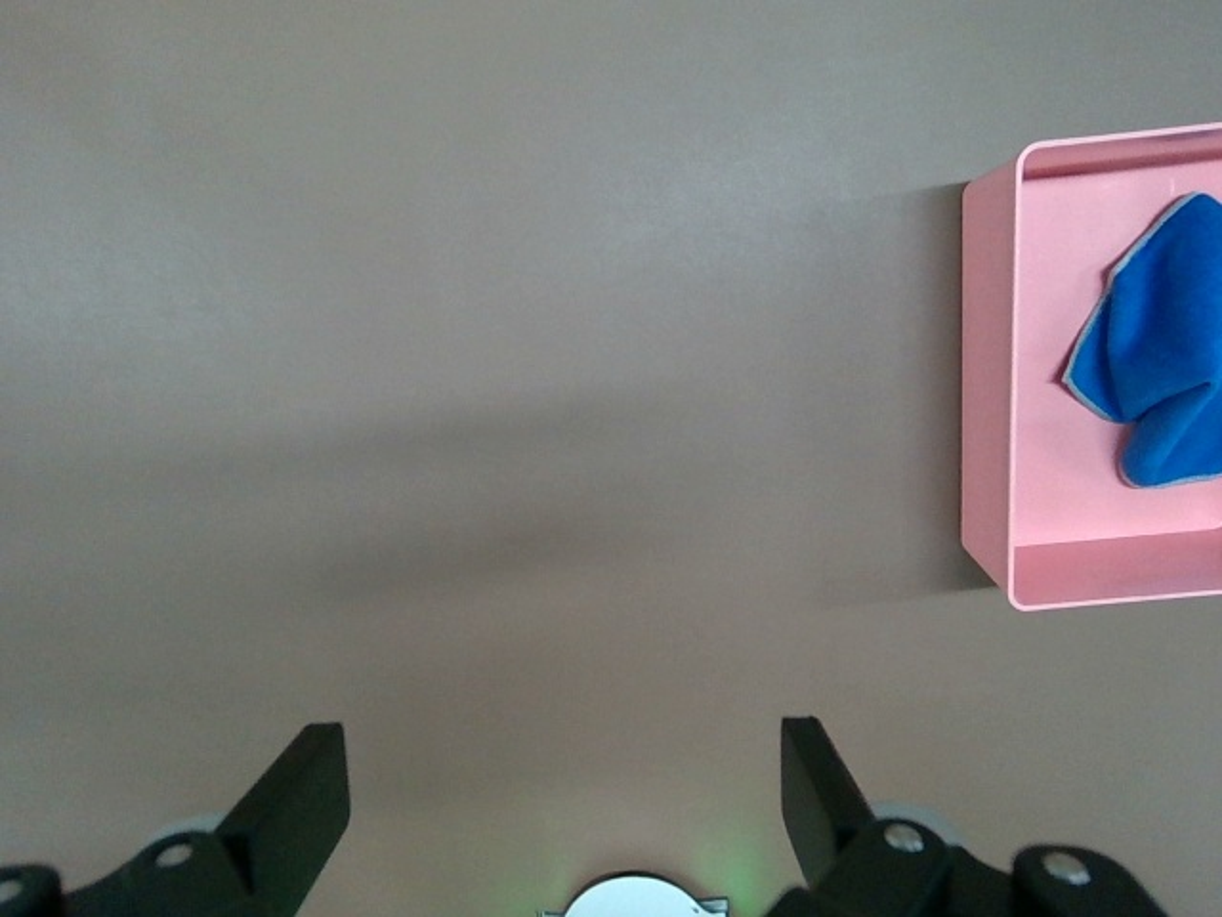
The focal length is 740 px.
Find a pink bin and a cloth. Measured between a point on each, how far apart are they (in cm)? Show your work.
Pink bin: at (1058, 530), depth ≈ 62.6 cm
Cloth: at (1142, 367), depth ≈ 55.8 cm
Difference in the image plane ≈ 13.2 cm
Depth difference = 62.6 - 55.8 = 6.8 cm
Total distance = √(difference in the image plane² + depth difference²) = √(13.2² + 6.8²) = 14.8 cm
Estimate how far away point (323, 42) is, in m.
0.553
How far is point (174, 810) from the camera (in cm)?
71.2
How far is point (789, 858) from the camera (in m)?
0.707
